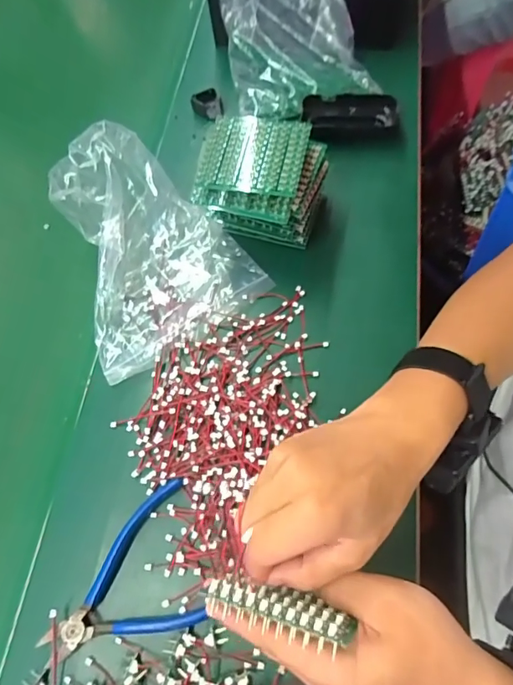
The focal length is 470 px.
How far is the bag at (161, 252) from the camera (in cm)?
43.9
